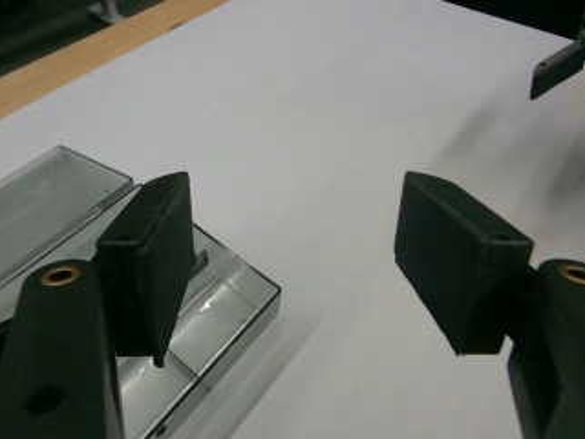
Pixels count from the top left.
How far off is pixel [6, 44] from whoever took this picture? 141.2 centimeters
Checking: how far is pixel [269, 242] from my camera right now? 29.0 centimeters
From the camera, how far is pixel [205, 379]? 19.6 centimeters
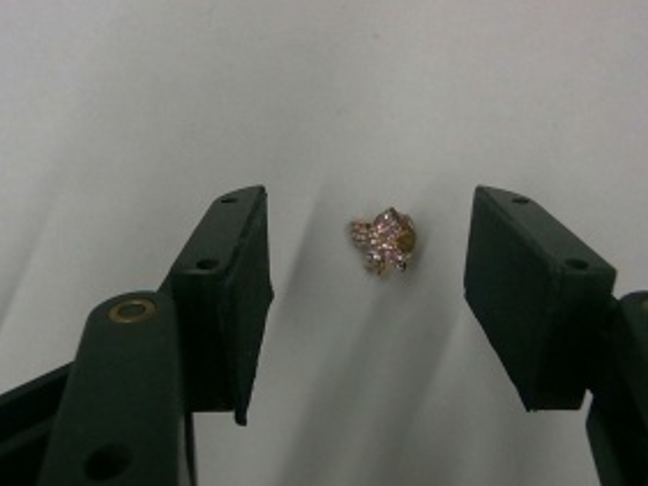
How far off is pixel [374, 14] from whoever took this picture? 12.4 centimeters
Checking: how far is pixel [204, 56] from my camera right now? 12.5 centimeters
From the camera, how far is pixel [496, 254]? 7.9 centimeters
